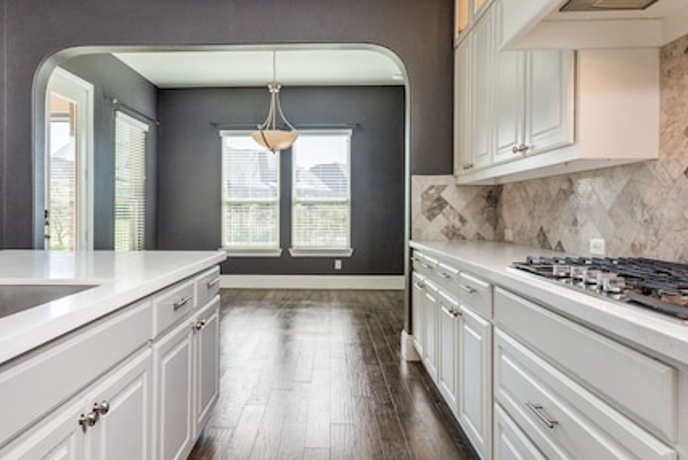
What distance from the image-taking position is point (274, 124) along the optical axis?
6.85 meters

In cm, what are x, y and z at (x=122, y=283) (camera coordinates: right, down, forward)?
(-68, 16, 147)

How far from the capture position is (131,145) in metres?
6.02

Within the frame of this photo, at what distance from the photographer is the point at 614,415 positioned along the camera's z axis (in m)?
1.14

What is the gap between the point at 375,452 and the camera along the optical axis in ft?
7.58

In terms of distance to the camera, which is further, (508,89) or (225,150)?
(225,150)

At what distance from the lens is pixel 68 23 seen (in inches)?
140

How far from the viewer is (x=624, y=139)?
1.97 m

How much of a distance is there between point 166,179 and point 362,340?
4.18m

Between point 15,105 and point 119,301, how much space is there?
10.5 ft

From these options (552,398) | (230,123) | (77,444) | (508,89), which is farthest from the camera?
(230,123)

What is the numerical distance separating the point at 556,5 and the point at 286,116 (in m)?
5.73

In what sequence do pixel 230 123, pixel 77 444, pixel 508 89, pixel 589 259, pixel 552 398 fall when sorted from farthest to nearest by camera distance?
pixel 230 123 → pixel 508 89 → pixel 589 259 → pixel 552 398 → pixel 77 444

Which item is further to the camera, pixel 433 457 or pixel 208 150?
pixel 208 150

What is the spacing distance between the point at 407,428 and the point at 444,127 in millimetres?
2169

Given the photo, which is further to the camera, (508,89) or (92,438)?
(508,89)

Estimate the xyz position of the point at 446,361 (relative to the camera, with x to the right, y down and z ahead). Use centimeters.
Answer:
(54, 69, 267)

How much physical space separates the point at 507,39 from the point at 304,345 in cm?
299

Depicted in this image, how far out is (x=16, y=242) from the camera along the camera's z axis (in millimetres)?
3611

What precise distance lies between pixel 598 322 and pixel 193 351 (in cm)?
156

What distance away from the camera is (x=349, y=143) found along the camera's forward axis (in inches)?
274

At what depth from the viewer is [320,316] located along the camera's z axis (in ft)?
17.3

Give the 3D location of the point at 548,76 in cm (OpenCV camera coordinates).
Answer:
(89, -67, 218)
